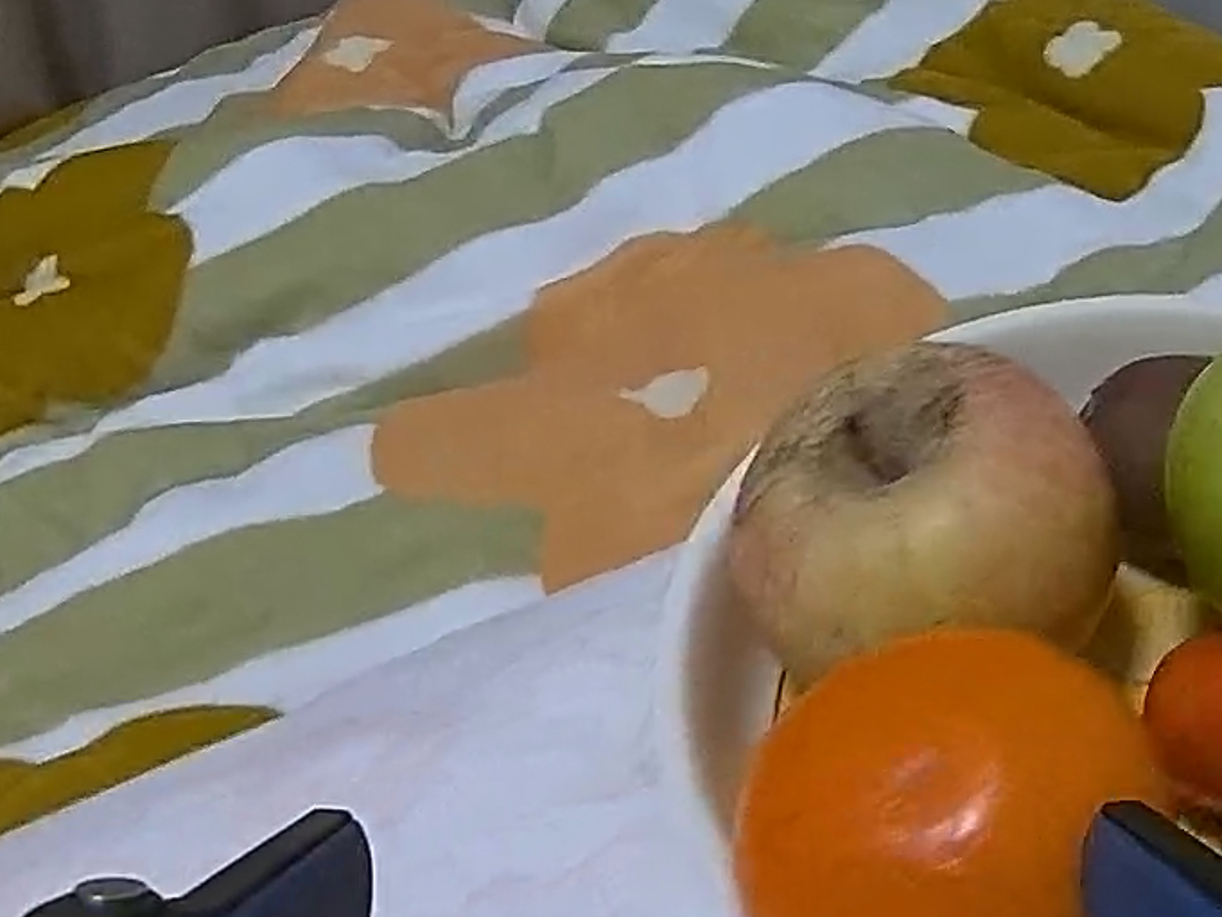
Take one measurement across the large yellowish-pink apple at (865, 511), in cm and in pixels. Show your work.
Physical size ≈ 7.0 cm
Opposite edges: (729, 530), (1107, 479)
Size in pixels = √((1107 - 729)² + (530 - 479)²) = 381 px
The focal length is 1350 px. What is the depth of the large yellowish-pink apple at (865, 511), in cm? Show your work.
Depth = focal length · physical size / size in pixels = 1350 · 7.0 / 381 = 24.8 cm
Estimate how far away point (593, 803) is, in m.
0.272
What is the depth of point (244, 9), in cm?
117.5
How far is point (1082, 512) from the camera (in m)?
0.233
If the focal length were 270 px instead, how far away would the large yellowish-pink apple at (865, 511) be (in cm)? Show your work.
Depth = focal length · physical size / size in pixels = 270 · 7.0 / 381 = 5.0 cm
